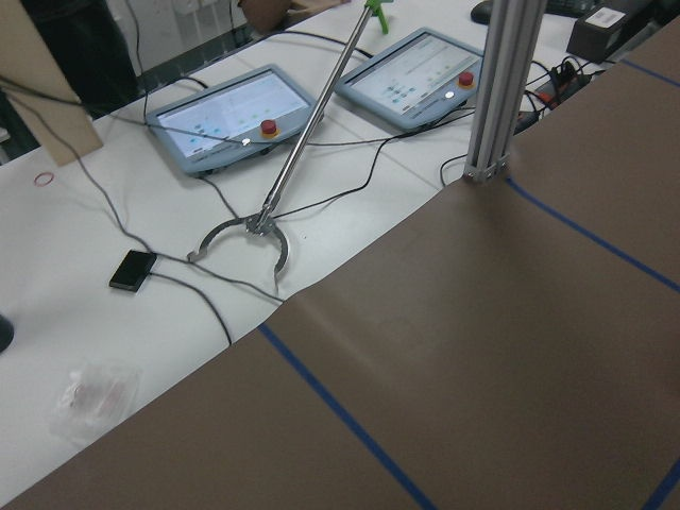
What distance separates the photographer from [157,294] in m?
0.71

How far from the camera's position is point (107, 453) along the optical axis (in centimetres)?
49.0

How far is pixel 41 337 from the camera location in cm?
66.6

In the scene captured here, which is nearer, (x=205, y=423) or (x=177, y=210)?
(x=205, y=423)

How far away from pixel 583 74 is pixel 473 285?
0.63m

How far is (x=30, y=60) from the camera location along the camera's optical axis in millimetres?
771

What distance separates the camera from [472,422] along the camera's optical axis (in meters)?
0.50

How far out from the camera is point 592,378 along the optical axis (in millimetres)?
520

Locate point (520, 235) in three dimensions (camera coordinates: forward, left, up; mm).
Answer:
(635, -232, 28)

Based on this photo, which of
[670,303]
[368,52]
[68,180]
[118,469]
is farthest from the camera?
[368,52]

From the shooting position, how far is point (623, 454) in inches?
18.69

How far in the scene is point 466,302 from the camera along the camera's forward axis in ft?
1.90

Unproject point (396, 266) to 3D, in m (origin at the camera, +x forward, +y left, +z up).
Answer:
(0.614, -0.071, -0.011)

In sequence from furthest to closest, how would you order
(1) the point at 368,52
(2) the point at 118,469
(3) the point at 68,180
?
(1) the point at 368,52 → (3) the point at 68,180 → (2) the point at 118,469

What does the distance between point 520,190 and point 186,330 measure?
497 mm

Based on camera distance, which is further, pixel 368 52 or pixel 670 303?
pixel 368 52

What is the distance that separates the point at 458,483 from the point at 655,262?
1.214 ft

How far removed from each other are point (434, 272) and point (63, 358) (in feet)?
1.63

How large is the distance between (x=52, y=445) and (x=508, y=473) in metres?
0.52

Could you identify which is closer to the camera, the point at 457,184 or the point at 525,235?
the point at 525,235

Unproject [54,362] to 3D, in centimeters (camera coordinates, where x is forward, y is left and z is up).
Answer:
(64.7, 37.5, -13.9)

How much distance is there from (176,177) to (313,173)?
23.9cm

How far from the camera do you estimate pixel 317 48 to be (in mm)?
1103
